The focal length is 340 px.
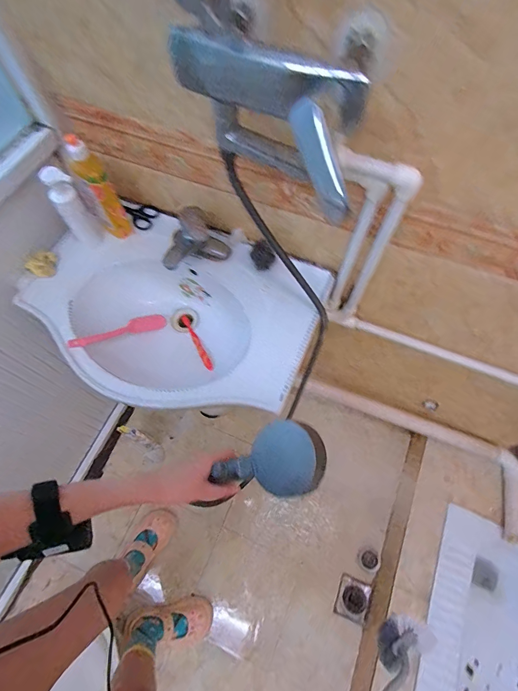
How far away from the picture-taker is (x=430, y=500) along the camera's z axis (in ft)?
3.660

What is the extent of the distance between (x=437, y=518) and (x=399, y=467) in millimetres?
205

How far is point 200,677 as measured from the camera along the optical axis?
1025mm

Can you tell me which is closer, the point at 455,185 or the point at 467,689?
the point at 455,185

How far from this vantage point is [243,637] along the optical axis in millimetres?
1067

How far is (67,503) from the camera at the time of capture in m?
0.353

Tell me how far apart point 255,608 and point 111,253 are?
1.155 metres

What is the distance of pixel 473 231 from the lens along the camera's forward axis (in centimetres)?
53.6

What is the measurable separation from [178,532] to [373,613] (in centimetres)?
66.1

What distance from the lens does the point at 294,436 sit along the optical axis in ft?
1.272

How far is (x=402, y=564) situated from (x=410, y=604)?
9.7 centimetres

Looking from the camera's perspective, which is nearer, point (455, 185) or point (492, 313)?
point (455, 185)

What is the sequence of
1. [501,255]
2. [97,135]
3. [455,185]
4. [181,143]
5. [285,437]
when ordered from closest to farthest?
[285,437]
[455,185]
[501,255]
[181,143]
[97,135]

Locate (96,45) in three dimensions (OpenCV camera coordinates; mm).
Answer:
(-253, -466, 530)

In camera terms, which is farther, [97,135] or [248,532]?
[248,532]

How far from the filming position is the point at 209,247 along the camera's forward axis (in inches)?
27.81

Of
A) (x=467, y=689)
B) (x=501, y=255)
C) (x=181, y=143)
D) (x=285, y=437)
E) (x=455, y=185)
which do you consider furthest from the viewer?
(x=467, y=689)

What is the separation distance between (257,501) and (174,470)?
1.130 feet

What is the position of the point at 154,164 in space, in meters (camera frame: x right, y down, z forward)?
(-0.212, -0.367, 0.692)

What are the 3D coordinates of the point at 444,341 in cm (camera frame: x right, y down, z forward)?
(41.9, -0.9, 77.0)

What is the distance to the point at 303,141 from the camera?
0.327 m

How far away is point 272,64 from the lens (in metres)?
0.386

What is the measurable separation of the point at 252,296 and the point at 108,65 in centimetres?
45.3
